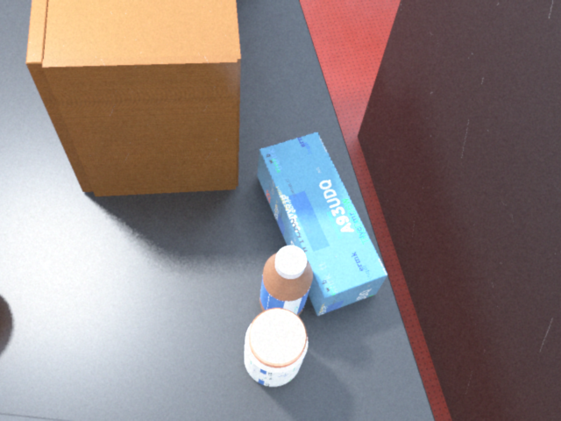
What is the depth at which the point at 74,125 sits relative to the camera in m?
0.647

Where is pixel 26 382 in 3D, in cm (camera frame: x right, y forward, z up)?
(-26.6, 68.1, -18.1)

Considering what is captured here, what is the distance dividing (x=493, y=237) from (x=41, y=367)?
2.554 ft

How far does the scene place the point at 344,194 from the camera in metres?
0.733

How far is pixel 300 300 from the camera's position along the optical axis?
671 mm

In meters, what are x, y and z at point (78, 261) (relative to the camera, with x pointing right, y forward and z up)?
(-0.232, 0.744, -0.059)

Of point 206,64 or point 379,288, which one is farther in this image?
point 379,288

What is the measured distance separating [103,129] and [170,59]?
0.411 feet

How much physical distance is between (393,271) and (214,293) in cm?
97.4

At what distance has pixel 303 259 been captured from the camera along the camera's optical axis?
62.8cm

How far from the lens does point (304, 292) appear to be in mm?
655

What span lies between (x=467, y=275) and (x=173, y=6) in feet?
2.847

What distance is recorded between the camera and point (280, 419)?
26.79 inches

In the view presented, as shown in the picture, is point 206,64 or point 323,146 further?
point 323,146

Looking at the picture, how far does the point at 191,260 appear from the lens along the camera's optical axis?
753mm

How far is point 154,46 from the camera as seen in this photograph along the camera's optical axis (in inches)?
22.97
